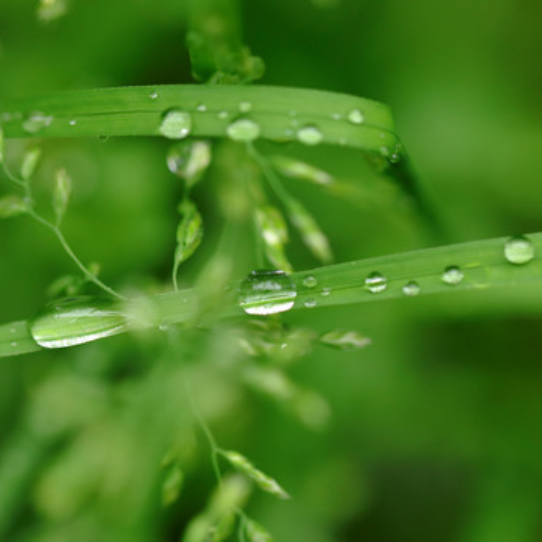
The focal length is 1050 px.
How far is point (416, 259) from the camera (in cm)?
8.6
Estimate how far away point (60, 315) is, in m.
0.085
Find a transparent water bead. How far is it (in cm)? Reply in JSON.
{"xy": [77, 322], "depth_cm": 8.5}
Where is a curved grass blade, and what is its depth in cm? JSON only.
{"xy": [207, 115], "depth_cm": 8.7}
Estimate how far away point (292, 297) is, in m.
0.085
